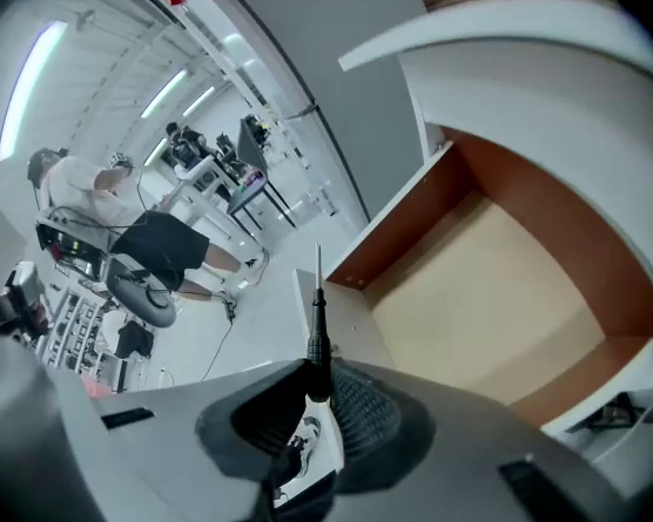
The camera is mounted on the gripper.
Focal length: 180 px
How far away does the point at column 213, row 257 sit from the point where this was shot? 98.6 cm
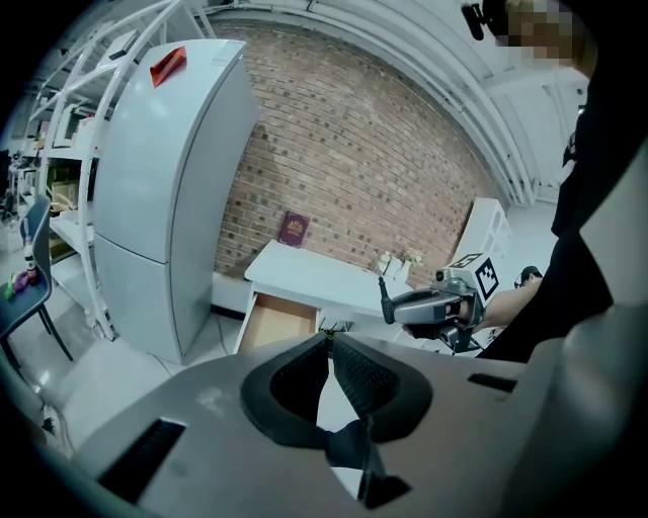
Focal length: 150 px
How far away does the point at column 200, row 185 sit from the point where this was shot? 49.8 cm
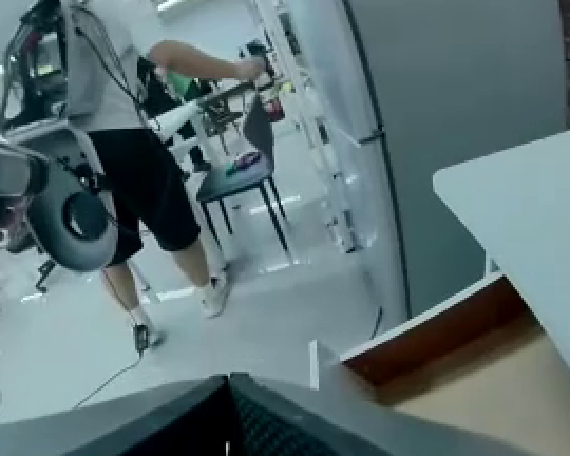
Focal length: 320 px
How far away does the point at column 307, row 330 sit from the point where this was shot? 117.4 cm
